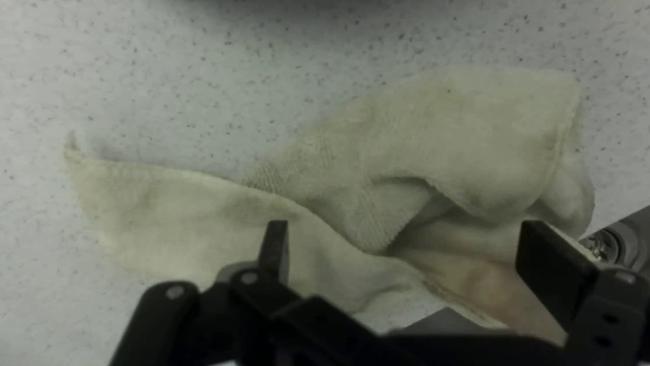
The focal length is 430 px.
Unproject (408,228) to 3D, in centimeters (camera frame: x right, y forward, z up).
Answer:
(3.9, 19.7, -2.1)

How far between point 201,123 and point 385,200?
9.3cm

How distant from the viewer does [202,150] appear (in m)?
0.206

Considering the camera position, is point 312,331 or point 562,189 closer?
point 312,331

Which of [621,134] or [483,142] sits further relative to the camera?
[621,134]

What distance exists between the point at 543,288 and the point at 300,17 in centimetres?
13.5

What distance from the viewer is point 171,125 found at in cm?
20.0

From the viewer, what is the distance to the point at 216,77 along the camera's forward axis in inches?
7.39

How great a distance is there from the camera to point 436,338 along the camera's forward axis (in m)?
0.095

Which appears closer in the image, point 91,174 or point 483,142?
point 483,142

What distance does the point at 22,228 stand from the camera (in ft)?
0.769

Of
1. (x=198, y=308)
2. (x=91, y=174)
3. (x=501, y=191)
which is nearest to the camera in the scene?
(x=198, y=308)

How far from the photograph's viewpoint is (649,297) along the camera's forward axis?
0.363ft

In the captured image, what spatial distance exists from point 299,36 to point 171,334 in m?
0.129

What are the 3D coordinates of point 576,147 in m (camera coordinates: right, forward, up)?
(0.109, 0.186, 0.016)

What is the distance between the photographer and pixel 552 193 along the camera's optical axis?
0.177 m

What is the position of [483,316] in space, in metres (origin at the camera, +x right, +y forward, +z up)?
(0.073, 0.200, -0.062)

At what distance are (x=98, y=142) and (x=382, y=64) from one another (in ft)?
0.460

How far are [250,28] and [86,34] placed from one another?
0.233 ft

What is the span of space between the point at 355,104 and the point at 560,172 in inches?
3.49

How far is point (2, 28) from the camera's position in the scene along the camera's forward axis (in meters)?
0.180

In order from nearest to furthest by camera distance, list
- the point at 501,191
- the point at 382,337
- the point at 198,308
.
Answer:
the point at 382,337, the point at 198,308, the point at 501,191

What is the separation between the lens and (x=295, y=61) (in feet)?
0.601
